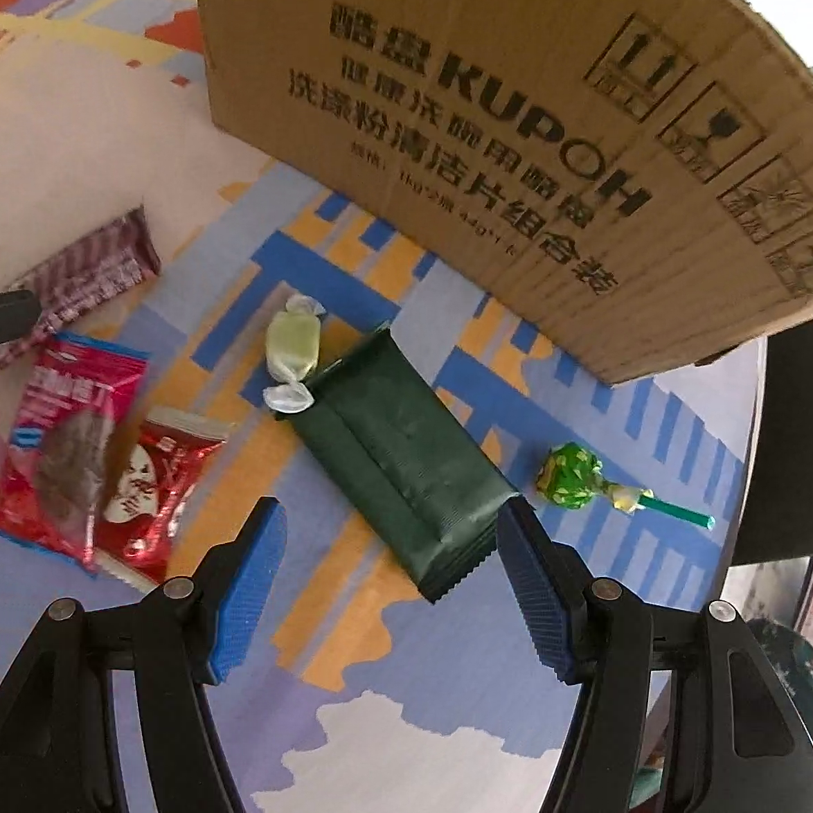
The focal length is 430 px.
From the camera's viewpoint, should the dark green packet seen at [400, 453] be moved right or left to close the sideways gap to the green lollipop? right
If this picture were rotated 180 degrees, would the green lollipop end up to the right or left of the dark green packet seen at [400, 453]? left
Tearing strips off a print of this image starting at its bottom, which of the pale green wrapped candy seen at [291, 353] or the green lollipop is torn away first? the green lollipop
